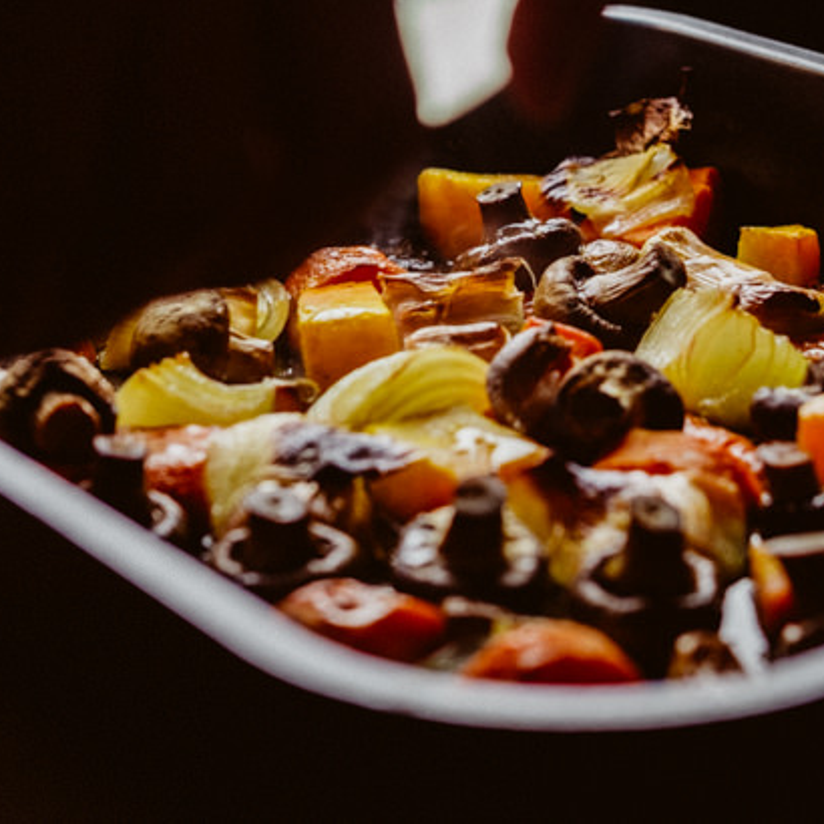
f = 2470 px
Please compare the roasted mushroom located at (577, 394) and the tomato piece located at (551, 656) and say which is nearer to the camera. Answer in a sentence.
Answer: Checking the roasted mushroom located at (577, 394) against the tomato piece located at (551, 656), the one with less depth is the tomato piece.
Please compare pixel (728, 59) and pixel (177, 31) and say which is nearer to the camera. Answer in a sentence.
Answer: Checking pixel (728, 59) against pixel (177, 31), the one with less depth is pixel (177, 31).
Please compare pixel (557, 599) and pixel (708, 103) and say which is nearer to the camera. Answer in a sentence.
Answer: Checking pixel (557, 599) against pixel (708, 103), the one with less depth is pixel (557, 599).
Taking depth into account, what's the distance between pixel (177, 31) and the tomato piece located at (551, 656)? Report lengths in millimetres. No need to be exact. Answer in a sentence.
Answer: The Euclidean distance from pixel (177, 31) to the tomato piece located at (551, 656) measures 128 millimetres.
